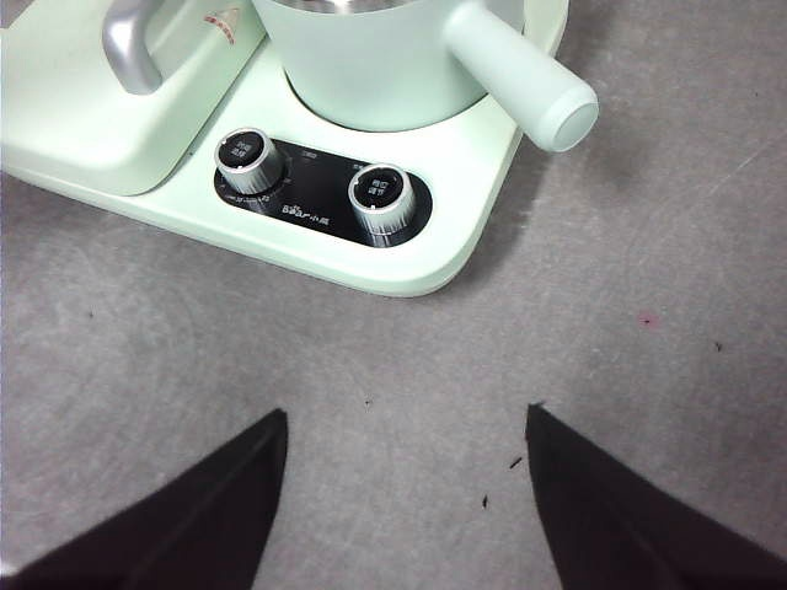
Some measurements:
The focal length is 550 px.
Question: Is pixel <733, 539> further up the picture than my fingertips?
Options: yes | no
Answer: no

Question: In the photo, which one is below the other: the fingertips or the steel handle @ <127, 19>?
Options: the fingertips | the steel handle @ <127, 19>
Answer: the fingertips

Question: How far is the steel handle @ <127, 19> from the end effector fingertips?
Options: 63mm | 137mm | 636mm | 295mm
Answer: 295mm

